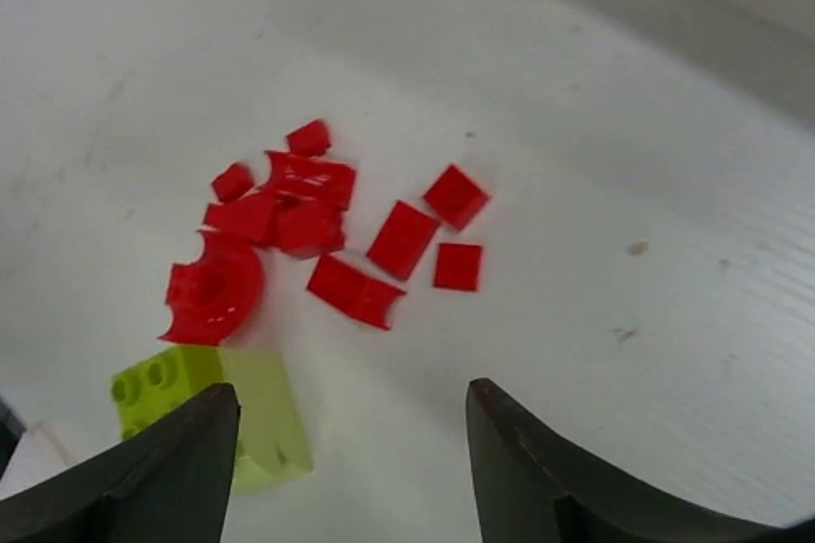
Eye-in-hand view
Direction check: does moving the small red lego at pixel [349, 289] to the lime-green lego at pixel [157, 385] mean going left or right in the image?

left

Ignoring horizontal offset, is the lime-green lego at pixel [157, 385] down or up from the small red lego at pixel [349, 289] in the frame?

down

